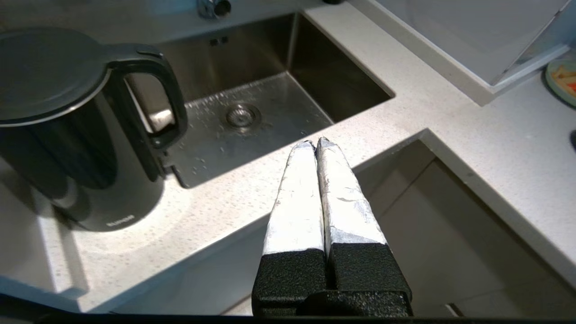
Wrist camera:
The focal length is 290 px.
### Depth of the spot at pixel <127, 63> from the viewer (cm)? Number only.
29

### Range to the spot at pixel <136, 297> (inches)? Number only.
17

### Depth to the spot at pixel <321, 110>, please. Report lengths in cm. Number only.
90

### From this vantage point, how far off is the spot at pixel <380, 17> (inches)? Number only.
30

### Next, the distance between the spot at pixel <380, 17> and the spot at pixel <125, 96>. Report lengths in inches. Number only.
28

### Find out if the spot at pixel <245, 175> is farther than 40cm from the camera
yes

